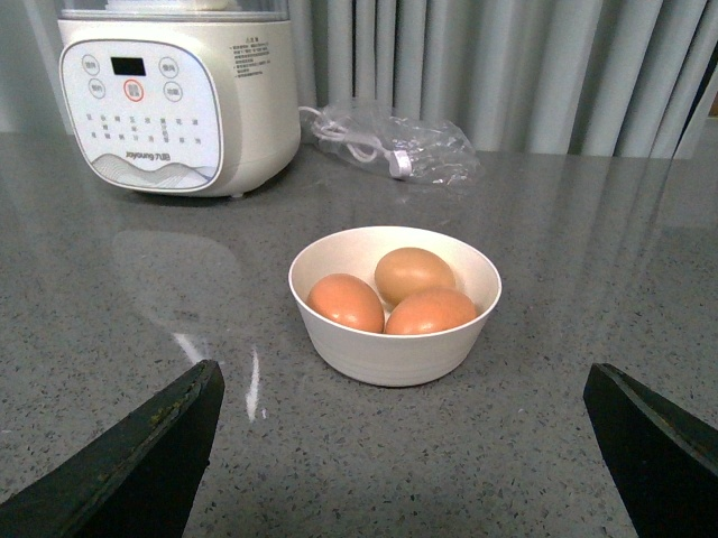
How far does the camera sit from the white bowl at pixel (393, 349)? Roughly 20.9 centimeters
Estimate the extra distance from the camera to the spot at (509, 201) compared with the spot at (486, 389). Roughly 24.1 centimeters
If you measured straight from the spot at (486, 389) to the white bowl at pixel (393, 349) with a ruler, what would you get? Roughly 6.4 centimeters
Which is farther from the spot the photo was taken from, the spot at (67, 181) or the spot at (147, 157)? The spot at (67, 181)
